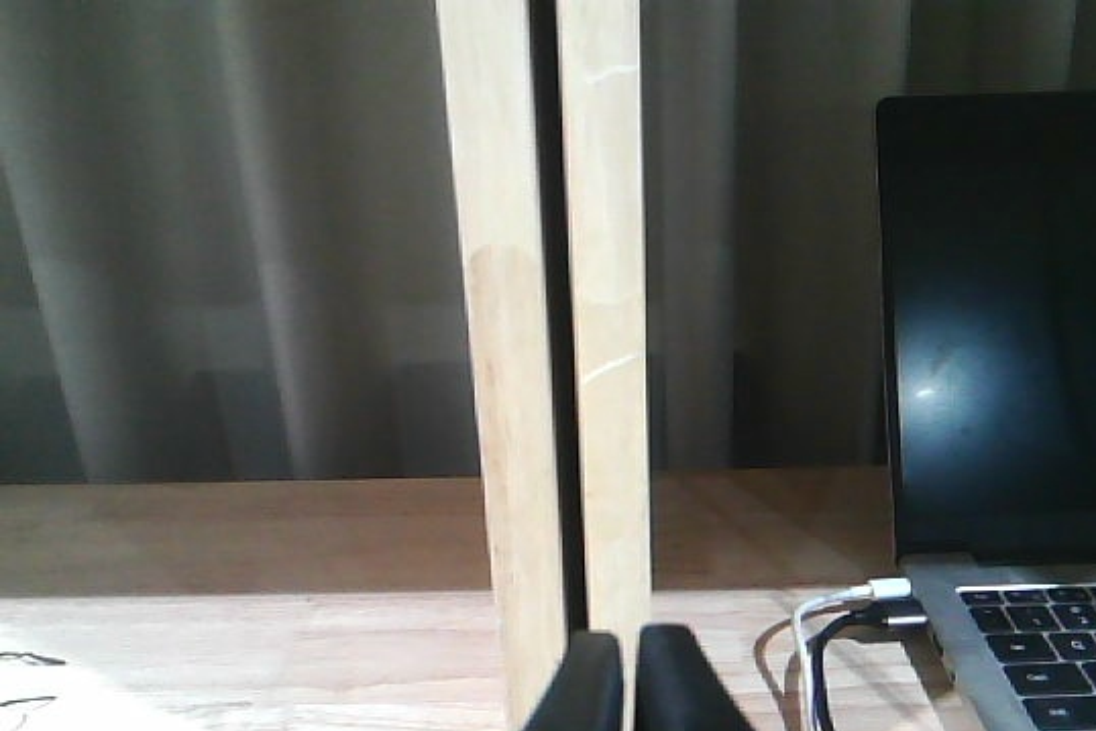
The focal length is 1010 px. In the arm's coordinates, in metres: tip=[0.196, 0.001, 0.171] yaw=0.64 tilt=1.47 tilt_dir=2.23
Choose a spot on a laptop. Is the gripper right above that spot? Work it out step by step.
Laptop: pixel (1092, 249)
Spot straight below the gripper: below the picture
Error right in the picture ≈ 0.213 m
Error up in the picture ≈ 0.363 m
Picture right, in the arm's axes = (cos(yaw), sin(yaw)) = (cos(0.64), sin(0.64)) = (0.802, 0.597)
Picture up, in the arm's axes = (-sin(yaw), cos(yaw)) = (-0.597, 0.802)
Move = error right × picture right + error up × picture up = 0.213 × (0.802, 0.597) + 0.363 × (-0.597, 0.802) = (-0.046, 0.418) m
New position = tip + move = (0.196, 0.001) + (-0.046, 0.418) = (0.150, 0.419) m
Length of the move = √((-0.046)² + 0.418²) = 0.421 m
Lined up (within 0.02 m)? 0.421 ≥ 0.02, so no
